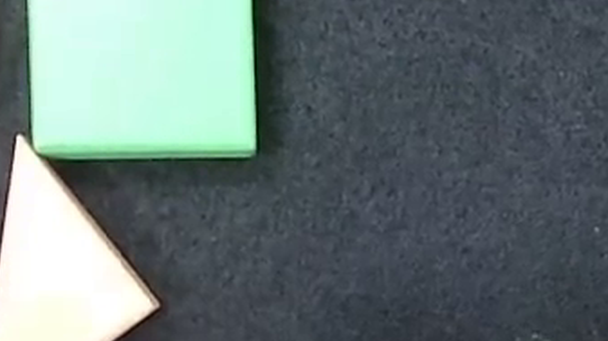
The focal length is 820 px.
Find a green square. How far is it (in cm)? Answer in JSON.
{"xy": [138, 17], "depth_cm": 13.5}
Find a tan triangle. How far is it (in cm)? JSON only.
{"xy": [69, 293], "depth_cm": 13.4}
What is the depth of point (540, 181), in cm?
15.5
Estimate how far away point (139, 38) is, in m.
0.14
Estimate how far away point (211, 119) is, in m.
0.14
